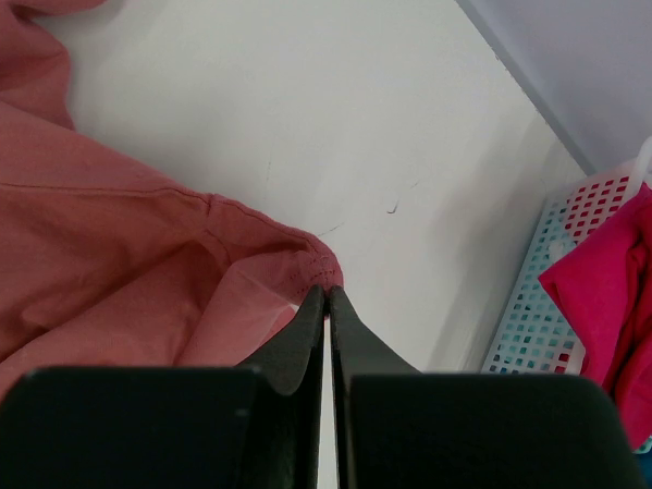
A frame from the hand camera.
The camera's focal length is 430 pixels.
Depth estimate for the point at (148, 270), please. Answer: Judging by eye, the point at (148, 270) is 22 centimetres from the camera.
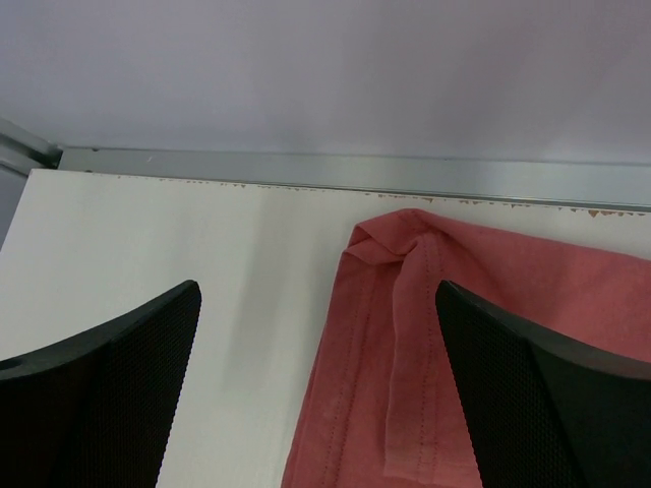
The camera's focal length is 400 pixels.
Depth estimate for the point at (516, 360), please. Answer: Judging by eye, the point at (516, 360) is 9 centimetres from the camera.
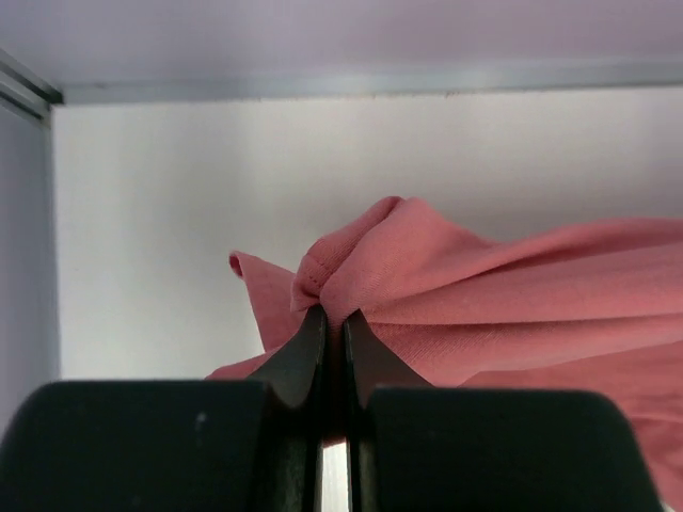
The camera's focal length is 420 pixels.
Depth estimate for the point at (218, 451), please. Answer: Judging by eye, the point at (218, 451) is 3 centimetres from the camera.
